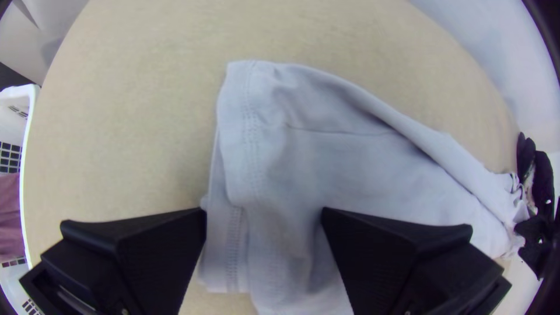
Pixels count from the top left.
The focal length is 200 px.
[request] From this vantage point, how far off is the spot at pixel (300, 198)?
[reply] 0.106 meters
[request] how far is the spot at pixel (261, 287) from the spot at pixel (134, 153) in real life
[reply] 0.113 meters
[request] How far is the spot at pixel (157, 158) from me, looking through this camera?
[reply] 0.112 meters
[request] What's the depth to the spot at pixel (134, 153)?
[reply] 0.110 meters
